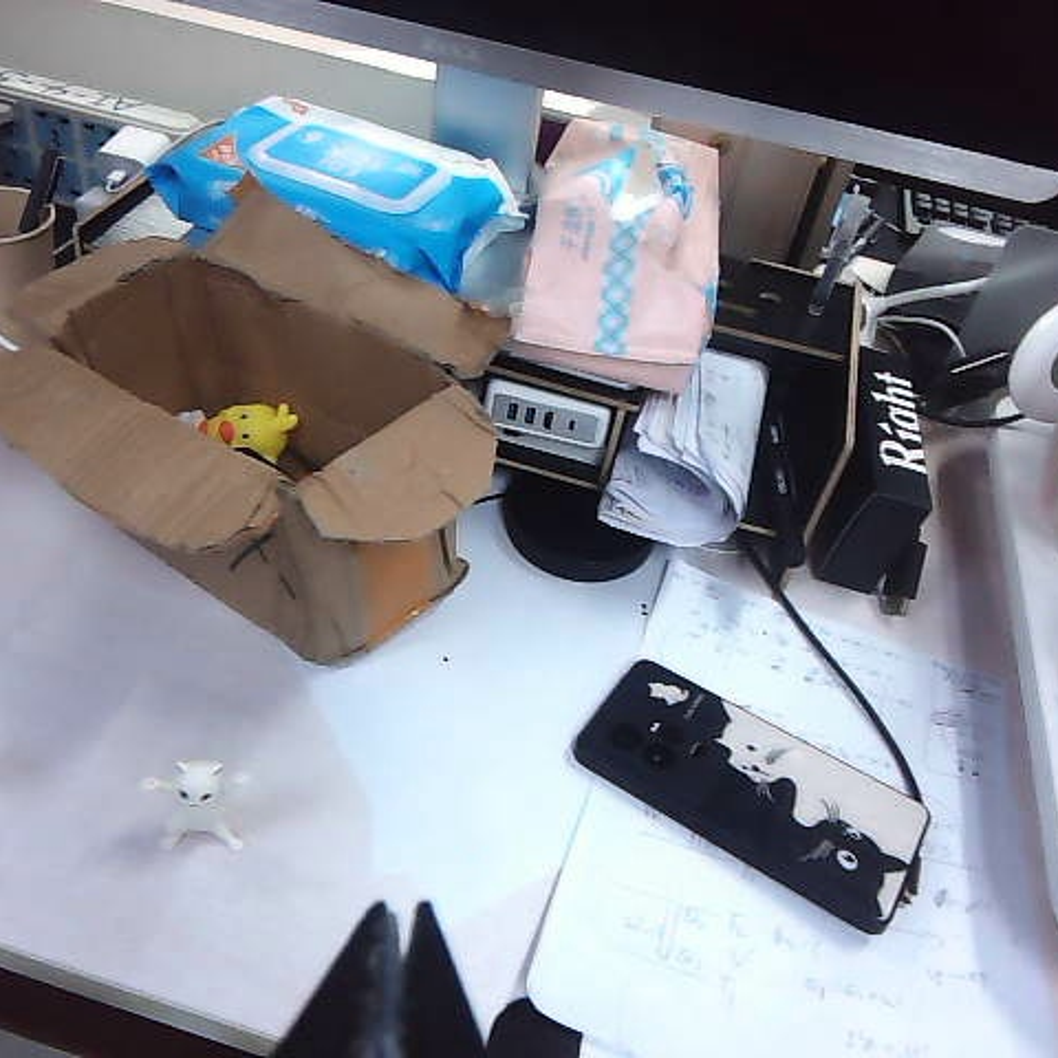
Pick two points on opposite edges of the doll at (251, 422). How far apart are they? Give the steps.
True size ≈ 4.3 cm
Opposite edges: (223, 409), (287, 438)
Size in pixels = √((287 - 223)² + (438 - 409)²) = 70 px
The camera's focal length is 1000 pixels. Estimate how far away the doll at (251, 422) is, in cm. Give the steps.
Depth = focal length · true size / size in pixels = 1000 · 4.3 / 70 = 61.4 cm
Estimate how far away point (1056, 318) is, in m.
0.628
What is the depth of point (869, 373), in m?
0.694
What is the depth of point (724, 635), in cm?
60.5
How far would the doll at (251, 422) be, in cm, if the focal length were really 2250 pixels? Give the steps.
Depth = focal length · true size / size in pixels = 2250 · 4.3 / 70 = 138.2 cm
